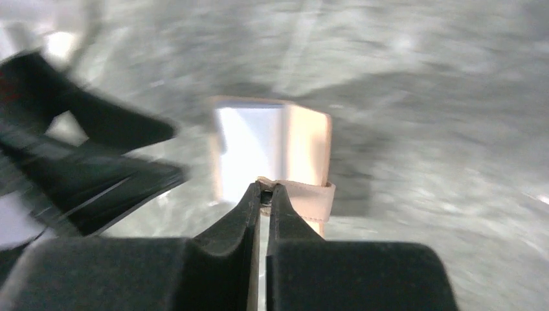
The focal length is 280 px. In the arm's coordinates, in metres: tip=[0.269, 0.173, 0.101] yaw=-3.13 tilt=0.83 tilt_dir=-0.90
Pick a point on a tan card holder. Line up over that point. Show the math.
Tan card holder: at (271, 123)
Where the gripper would land: (334, 156)
Offset right in the picture ≈ -0.049 m
Offset up in the picture ≈ 0.023 m
Picture right, in the arm's axes = (cos(yaw), sin(yaw)) = (cos(-3.13), sin(-3.13)) = (-1.000, -0.012)
Picture up, in the arm's axes = (-sin(yaw), cos(yaw)) = (0.012, -1.000)
Move = offset right × picture right + offset up × picture up = -0.049 × (-1.000, -0.012) + 0.023 × (0.012, -1.000) = (0.049, -0.022) m
Goal = tip + move = (0.269, 0.173) + (0.049, -0.022) = (0.318, 0.151) m
Distance to move = √(0.049² + (-0.022)²) = 0.054 m
Lined up before moving (within 0.02 m)? 0.054 ≥ 0.02, so no
